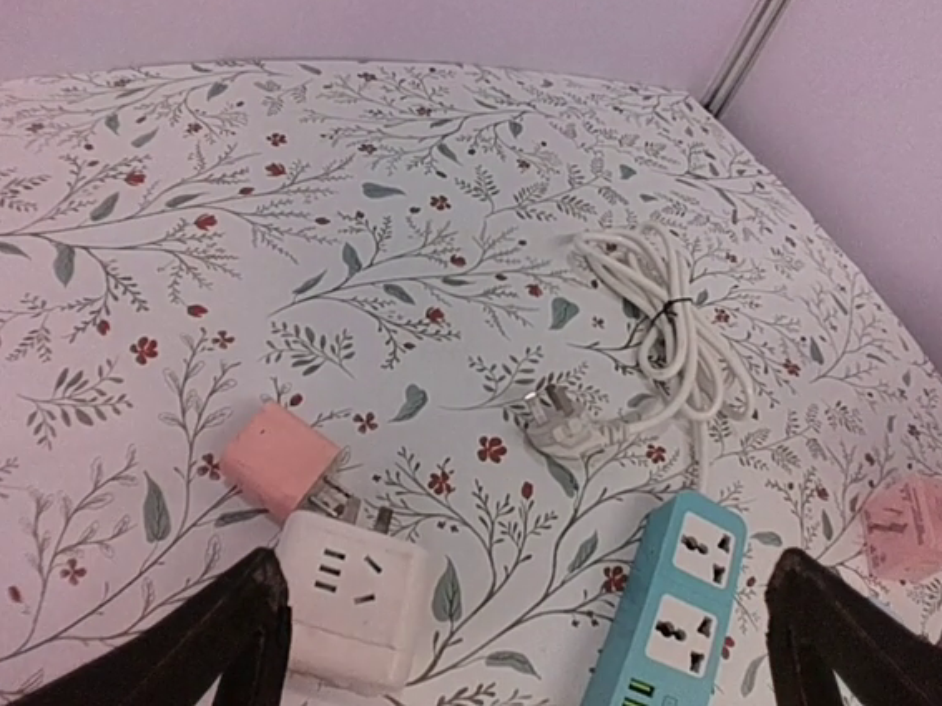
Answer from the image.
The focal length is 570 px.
What's the spacing between the jaw tips and the small pink plug at pixel 281,460?
A. 25.9 cm
B. 7.4 cm
C. 11.2 cm
D. 17.1 cm
D
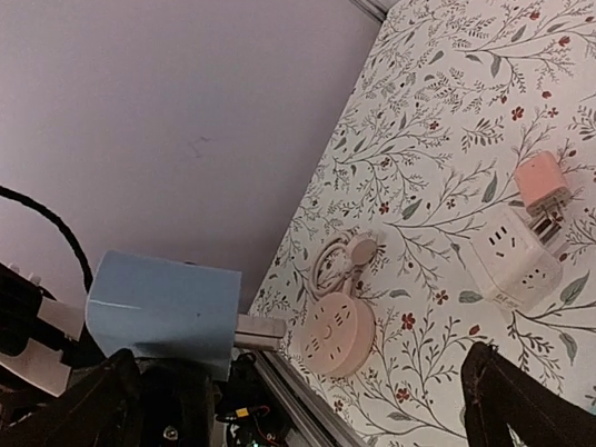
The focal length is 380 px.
What's the spacing between the jaw tips and the pink charger at pixel 540,179?
A. 27.9 cm
B. 41.2 cm
C. 60.7 cm
A
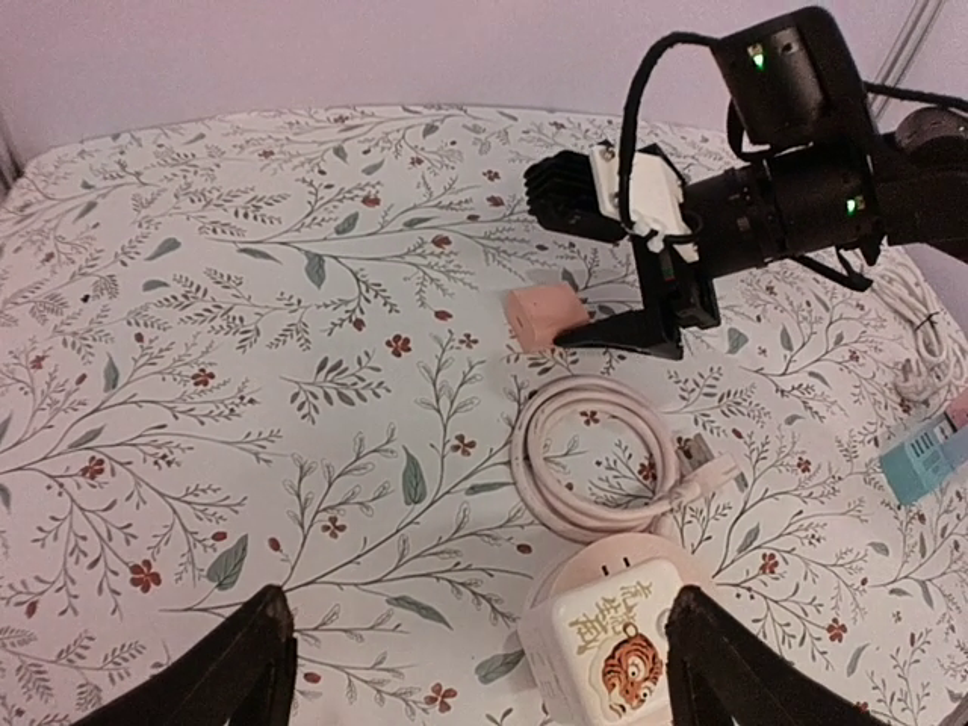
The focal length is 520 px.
What's the spacing between the jaw tips and the white plug at pixel 593,623?
A. 5.5 cm
B. 15.0 cm
C. 3.4 cm
D. 9.1 cm
D
